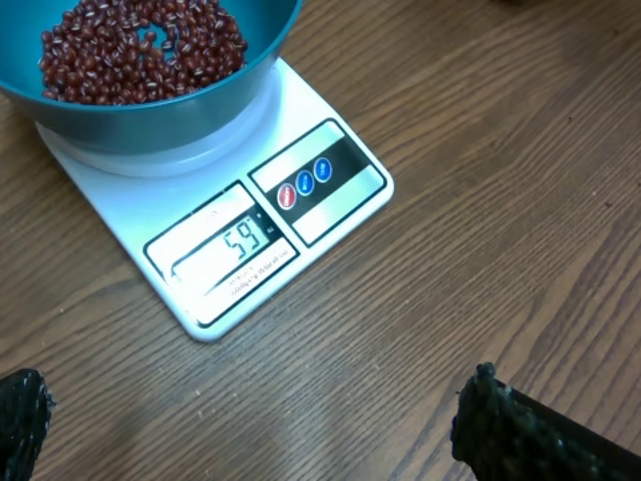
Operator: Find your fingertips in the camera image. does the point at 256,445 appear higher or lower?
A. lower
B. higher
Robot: A
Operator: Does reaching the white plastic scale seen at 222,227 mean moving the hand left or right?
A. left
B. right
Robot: A
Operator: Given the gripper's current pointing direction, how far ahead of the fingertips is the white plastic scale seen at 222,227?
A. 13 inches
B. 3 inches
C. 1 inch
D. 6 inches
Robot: D
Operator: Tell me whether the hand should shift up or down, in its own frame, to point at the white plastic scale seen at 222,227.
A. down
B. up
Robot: A
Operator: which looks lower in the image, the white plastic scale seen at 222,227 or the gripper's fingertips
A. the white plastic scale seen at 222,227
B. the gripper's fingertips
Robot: B
